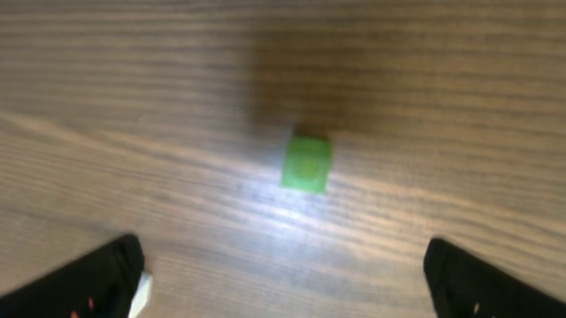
Query: How long is a straight line from the fingertips to the green cube at (307, 163)? Answer in centimeters. Reply in plain English.
Result: It measures 7.1 cm.
